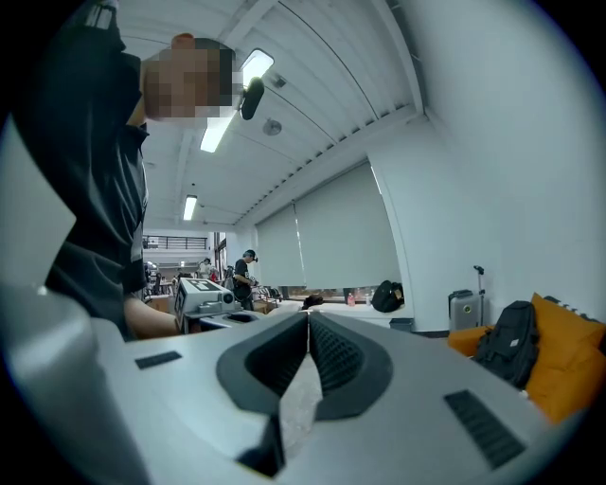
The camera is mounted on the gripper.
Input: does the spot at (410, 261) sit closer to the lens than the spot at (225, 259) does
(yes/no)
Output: Yes.
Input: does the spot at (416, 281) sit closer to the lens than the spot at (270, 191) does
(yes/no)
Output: Yes.
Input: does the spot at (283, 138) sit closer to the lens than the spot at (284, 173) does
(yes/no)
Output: Yes.
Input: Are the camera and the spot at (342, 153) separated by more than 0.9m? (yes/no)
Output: Yes.
